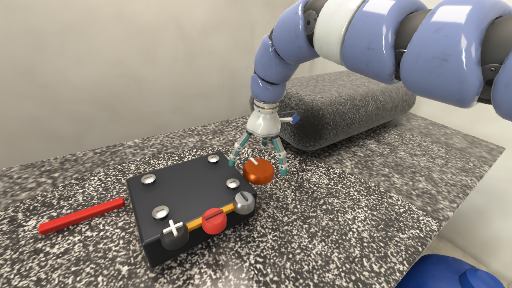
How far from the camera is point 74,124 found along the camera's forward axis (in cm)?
127.4

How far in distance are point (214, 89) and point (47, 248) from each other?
1393 mm

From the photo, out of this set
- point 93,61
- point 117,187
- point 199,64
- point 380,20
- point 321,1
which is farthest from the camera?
point 199,64

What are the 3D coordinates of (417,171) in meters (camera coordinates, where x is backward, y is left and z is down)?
(-0.848, -0.656, 0.112)

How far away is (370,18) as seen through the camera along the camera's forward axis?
245mm

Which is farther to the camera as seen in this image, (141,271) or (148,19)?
(148,19)

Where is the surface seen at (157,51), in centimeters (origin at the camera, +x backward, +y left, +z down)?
(-133.0, 62.8, -58.9)

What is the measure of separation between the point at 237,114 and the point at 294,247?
1538 millimetres

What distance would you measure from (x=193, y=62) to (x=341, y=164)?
1.219 m

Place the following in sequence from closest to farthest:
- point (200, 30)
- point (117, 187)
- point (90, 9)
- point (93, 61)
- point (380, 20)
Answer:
point (380, 20) < point (117, 187) < point (90, 9) < point (93, 61) < point (200, 30)

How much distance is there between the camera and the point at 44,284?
42.4 centimetres

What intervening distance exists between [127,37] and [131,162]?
0.875m

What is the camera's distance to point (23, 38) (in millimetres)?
992

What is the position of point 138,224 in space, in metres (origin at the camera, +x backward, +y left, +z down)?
(-0.444, 0.250, 0.171)

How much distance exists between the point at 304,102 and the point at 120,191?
0.697m

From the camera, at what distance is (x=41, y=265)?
0.453 m

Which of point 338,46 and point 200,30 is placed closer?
point 338,46

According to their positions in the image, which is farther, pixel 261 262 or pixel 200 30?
pixel 200 30

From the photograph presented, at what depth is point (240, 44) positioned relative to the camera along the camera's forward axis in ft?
5.324

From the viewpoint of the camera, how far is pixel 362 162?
869 millimetres

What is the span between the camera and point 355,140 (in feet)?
3.338

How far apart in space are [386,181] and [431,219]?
0.172 m

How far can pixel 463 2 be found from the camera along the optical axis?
197mm
